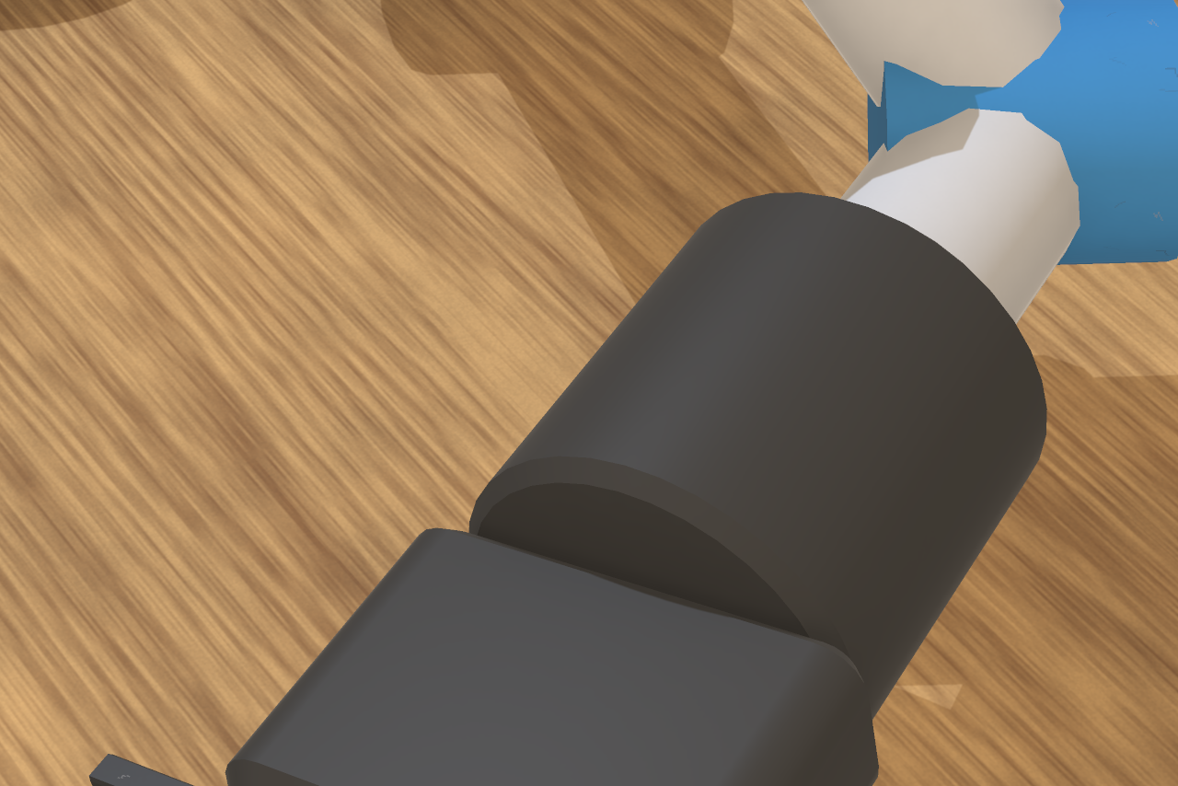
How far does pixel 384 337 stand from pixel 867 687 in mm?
202

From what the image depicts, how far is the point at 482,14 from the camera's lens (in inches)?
26.41

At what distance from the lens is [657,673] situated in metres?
0.424

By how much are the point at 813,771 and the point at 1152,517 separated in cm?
18.0

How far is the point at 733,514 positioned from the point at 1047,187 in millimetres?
121

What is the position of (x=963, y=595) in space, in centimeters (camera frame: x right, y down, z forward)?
(7.6, 4.1, 56.0)

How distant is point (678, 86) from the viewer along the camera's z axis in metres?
0.653

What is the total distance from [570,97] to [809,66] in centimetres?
5.8

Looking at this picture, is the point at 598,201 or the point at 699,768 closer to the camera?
the point at 699,768

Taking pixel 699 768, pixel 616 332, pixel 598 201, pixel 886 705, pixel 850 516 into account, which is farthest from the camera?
pixel 598 201

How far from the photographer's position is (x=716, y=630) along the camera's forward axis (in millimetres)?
429

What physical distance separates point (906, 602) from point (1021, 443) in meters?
0.044

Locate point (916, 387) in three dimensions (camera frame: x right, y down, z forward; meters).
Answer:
(0.054, -0.001, 0.452)

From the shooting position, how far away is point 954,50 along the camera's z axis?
0.514m

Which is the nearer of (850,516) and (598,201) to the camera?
(850,516)

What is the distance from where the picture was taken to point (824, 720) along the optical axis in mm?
416

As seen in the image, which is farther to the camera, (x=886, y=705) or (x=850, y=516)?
(x=886, y=705)

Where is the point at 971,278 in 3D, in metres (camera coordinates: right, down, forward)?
(0.065, -0.020, 0.467)

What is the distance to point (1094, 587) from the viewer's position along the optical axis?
1.835ft

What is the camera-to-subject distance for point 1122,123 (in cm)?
51.4

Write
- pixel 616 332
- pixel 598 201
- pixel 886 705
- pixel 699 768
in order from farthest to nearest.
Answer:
1. pixel 598 201
2. pixel 886 705
3. pixel 616 332
4. pixel 699 768

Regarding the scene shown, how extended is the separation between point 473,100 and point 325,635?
15.3cm

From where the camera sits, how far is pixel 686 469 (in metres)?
0.429
